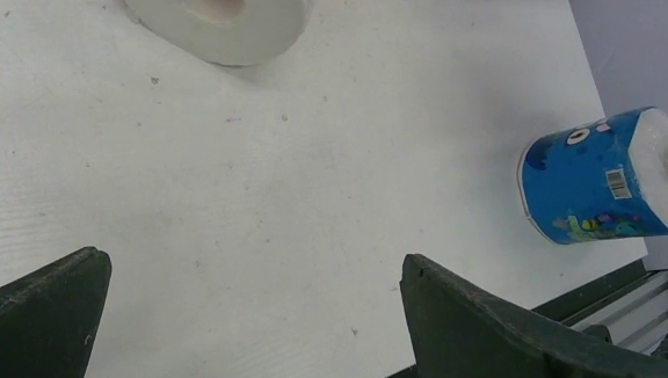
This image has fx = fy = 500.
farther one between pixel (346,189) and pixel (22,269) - Pixel (346,189)
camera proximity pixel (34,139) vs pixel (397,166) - Pixel (34,139)
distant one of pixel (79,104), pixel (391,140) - Pixel (391,140)
